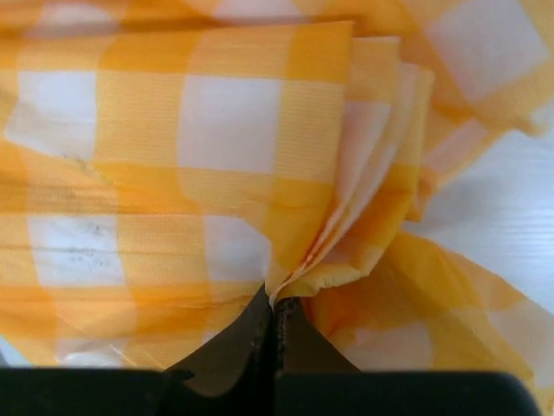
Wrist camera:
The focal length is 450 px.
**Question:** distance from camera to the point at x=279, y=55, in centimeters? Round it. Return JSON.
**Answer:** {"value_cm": 15}

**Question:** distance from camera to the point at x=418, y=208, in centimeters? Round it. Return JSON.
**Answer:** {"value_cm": 18}

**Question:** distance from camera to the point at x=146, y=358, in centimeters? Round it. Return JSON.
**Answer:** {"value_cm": 18}

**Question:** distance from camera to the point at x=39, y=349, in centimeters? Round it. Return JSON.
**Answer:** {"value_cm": 20}

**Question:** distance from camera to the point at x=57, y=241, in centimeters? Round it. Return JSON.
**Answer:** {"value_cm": 19}

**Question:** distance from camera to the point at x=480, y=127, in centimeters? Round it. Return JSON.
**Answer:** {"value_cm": 17}

